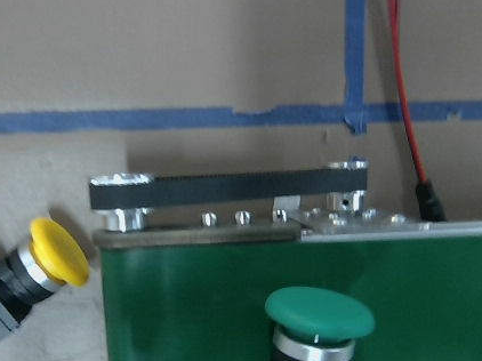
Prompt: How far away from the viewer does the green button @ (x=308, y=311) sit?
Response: 194 millimeters

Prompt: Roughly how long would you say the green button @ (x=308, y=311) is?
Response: 39 millimeters

